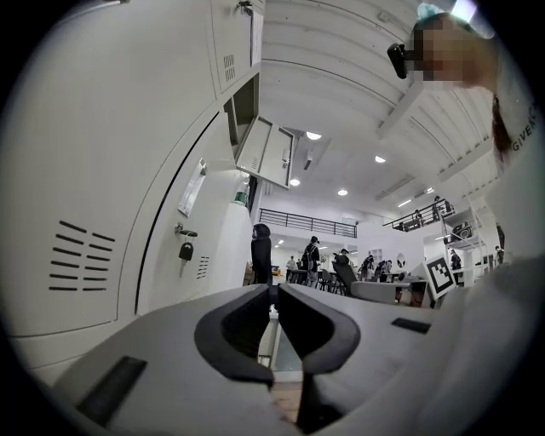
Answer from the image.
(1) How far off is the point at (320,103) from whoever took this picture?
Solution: 1207 mm
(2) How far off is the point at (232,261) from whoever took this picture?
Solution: 464 mm
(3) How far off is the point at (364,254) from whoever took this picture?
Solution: 5412 mm
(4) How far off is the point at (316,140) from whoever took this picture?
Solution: 4076 mm
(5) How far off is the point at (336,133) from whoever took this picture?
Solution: 1422 mm
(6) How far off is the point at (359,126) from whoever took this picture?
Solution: 1310 mm
